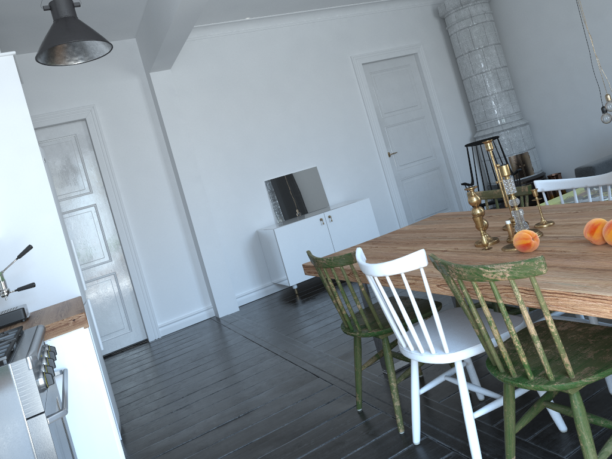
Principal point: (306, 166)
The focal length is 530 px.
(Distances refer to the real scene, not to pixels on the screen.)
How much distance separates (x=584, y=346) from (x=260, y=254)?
4519mm

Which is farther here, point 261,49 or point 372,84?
point 372,84

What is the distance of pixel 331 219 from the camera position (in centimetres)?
573

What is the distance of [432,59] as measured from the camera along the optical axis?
730cm

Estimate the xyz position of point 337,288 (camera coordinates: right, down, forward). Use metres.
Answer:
(0.31, 1.22, 5.26)

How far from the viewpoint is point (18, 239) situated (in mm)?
3000

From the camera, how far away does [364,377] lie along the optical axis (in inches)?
117

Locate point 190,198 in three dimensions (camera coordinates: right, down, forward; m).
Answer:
(-1.21, 0.33, 5.48)

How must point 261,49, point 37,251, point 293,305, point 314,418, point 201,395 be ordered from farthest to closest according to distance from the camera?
point 261,49
point 293,305
point 201,395
point 37,251
point 314,418

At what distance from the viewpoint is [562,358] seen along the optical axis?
1.47 meters

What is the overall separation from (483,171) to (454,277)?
20.2 ft

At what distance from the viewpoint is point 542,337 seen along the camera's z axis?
5.90ft

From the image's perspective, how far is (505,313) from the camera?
1.51 metres

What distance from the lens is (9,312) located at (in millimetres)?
2636

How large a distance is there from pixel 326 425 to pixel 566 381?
1.41 meters

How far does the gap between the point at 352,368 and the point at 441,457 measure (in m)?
1.14

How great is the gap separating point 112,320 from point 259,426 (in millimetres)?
3034

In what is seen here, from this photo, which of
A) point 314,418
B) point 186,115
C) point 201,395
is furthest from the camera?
point 186,115

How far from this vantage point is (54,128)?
527 centimetres

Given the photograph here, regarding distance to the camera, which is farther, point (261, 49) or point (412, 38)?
point (412, 38)

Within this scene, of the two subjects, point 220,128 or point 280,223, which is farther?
point 280,223

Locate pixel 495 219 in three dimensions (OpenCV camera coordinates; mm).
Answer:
(958, 267, 2658)

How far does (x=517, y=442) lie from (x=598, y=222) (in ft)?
3.02
